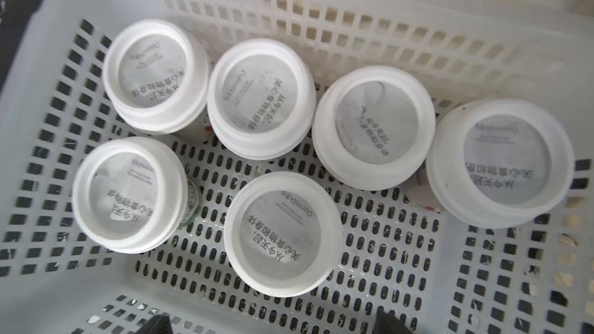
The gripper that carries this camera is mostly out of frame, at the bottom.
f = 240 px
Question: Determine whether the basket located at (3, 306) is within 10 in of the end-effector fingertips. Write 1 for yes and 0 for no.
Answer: 1

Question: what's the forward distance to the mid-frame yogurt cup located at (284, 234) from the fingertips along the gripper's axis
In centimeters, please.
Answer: 6.0 cm

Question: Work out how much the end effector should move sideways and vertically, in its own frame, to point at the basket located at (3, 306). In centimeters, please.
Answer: 16.9 cm to the left / 4.2 cm down

